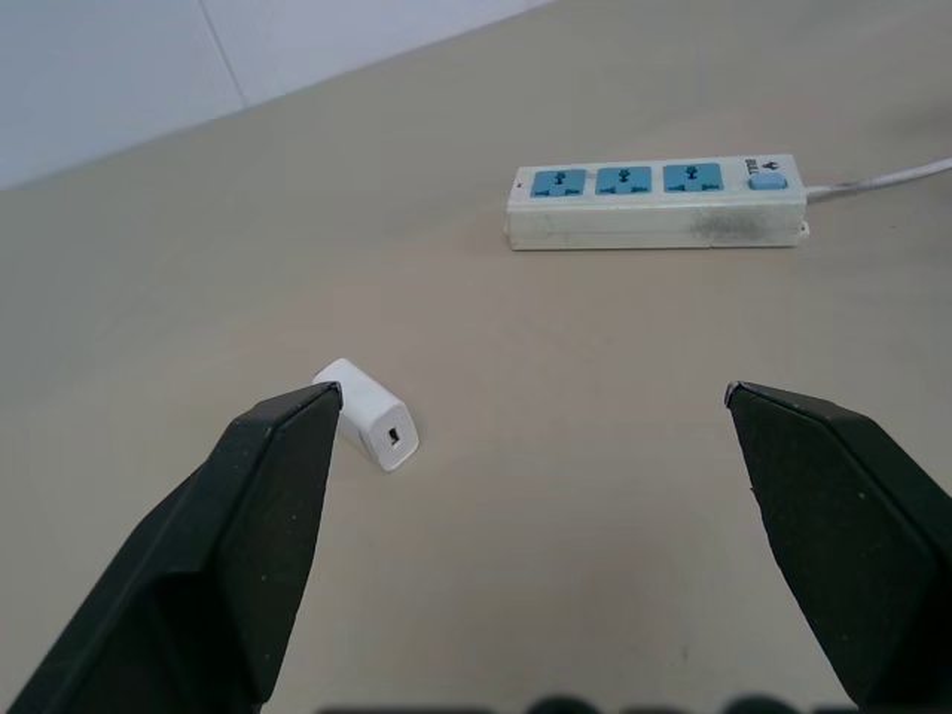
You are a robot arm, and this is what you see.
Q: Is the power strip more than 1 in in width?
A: yes
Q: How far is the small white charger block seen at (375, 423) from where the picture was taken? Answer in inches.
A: approximately 10.6 in
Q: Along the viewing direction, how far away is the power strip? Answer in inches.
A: approximately 13.4 in
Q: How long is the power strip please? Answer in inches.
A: approximately 6.7 in
